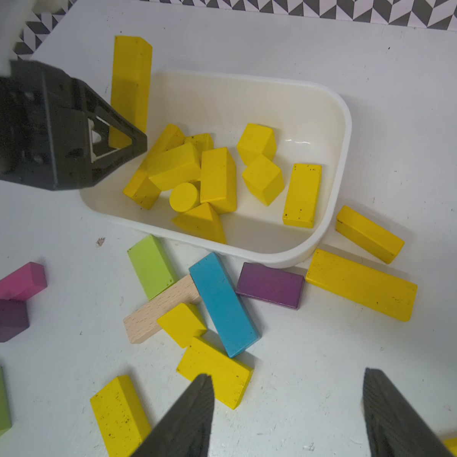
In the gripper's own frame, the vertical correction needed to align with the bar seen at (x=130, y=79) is 10.3 centimetres up.
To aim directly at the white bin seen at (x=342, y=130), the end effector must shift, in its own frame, up.
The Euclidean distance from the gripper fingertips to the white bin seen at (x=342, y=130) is 20.5 centimetres.
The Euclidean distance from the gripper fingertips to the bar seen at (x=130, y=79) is 25.3 centimetres.
